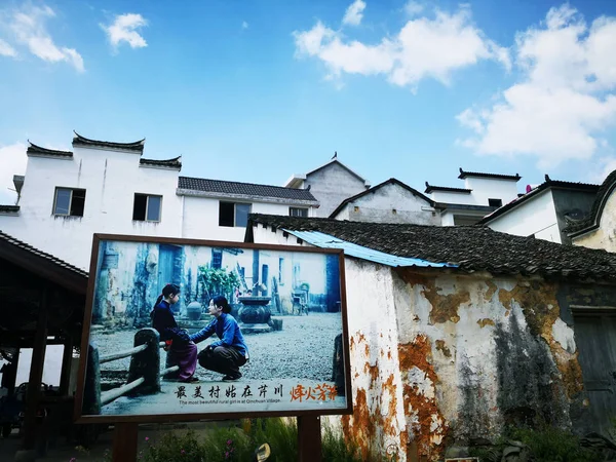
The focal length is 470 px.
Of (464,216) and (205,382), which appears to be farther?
(464,216)

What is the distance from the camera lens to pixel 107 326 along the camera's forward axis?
4.68m

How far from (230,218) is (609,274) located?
54.7 ft

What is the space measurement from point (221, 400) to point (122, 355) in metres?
1.08

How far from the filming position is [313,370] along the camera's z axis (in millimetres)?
5160

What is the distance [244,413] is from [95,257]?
85.7 inches

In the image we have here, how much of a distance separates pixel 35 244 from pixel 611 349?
19301 millimetres

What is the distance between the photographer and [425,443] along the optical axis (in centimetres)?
583

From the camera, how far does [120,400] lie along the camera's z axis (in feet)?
14.9

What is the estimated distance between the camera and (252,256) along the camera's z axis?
5.28 m

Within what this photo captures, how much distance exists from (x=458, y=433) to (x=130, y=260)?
4524 millimetres

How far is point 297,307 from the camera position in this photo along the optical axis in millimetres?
5324

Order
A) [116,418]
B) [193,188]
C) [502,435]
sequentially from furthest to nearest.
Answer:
[193,188] → [502,435] → [116,418]

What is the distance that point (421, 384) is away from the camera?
6008mm

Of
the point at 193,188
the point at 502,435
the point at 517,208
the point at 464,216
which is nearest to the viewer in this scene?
the point at 502,435

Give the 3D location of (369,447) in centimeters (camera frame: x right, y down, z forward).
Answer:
(84, 298, 651)

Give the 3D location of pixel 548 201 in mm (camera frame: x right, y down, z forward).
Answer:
(8209, -998, 16094)

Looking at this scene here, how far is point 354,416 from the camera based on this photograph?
703cm

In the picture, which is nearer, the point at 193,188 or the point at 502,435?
the point at 502,435

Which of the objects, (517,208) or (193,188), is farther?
(193,188)

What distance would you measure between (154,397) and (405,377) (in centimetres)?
305

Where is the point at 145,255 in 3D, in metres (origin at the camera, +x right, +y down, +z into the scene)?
(-1.70, 0.25, 4.94)

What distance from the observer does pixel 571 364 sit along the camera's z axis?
22.6 feet
